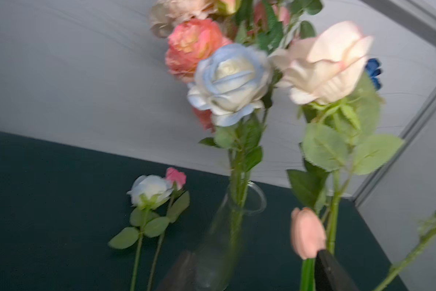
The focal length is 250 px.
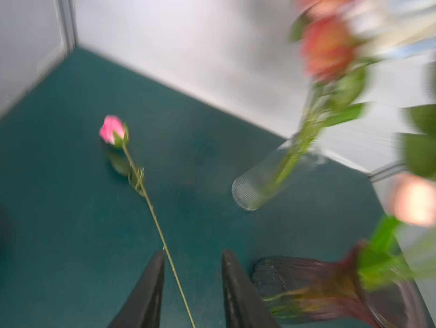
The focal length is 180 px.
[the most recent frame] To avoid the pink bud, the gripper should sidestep right.
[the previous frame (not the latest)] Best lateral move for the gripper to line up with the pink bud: right.
